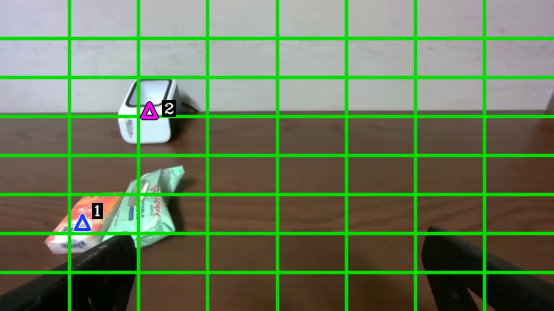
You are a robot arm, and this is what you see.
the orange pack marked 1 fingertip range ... 28 centimeters
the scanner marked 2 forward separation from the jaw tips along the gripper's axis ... 38 centimeters
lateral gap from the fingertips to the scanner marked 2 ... left: 21 centimeters
